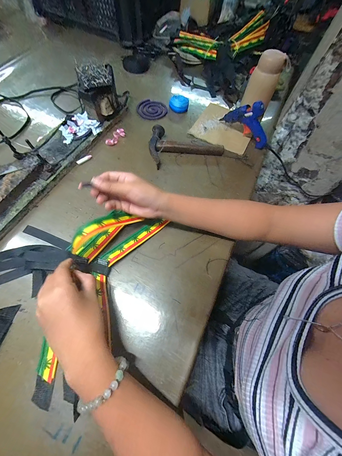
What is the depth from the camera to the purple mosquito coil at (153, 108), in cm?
54.7
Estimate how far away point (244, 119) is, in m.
0.455
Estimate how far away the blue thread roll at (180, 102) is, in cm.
53.9
